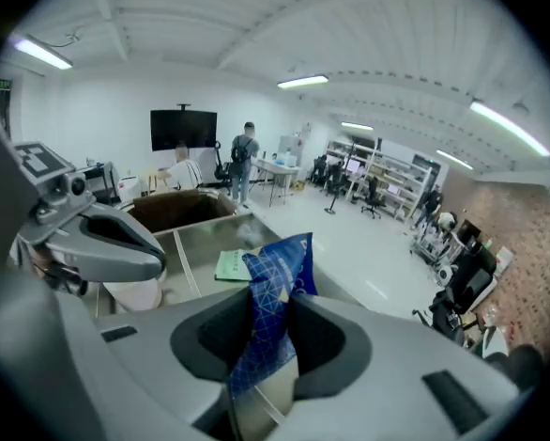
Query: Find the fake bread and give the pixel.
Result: No fake bread in this image.
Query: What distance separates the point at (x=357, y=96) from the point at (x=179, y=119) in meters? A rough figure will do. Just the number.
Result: 3.8
